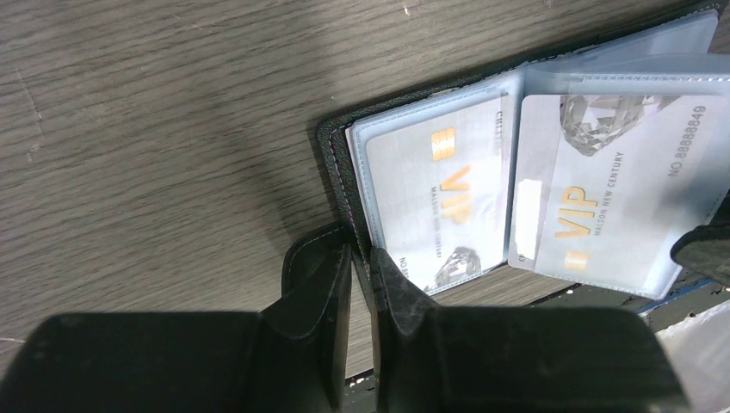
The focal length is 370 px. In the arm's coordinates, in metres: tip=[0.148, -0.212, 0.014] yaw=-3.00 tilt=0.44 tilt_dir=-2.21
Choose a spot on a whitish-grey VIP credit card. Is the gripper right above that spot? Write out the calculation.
Whitish-grey VIP credit card: pixel (612, 197)
Going straight down, the gripper lands at: (354, 247)
Error right in the picture ≈ 0.089 m
Error up in the picture ≈ 0.027 m
Picture right, in the arm's axes = (cos(yaw), sin(yaw)) = (cos(-3.00), sin(-3.00)) = (-0.990, -0.141)
Picture up, in the arm's axes = (-sin(yaw), cos(yaw)) = (0.141, -0.990)
Move = error right × picture right + error up × picture up = 0.089 × (-0.990, -0.141) + 0.027 × (0.141, -0.990) = (-0.084, -0.039) m
Target = tip + move = (0.148, -0.212) + (-0.084, -0.039) = (0.064, -0.251) m
Length of the move = √((-0.084)² + (-0.039)²) = 0.093 m
Lined up (within 0.02 m)? 0.093 ≥ 0.02, so no
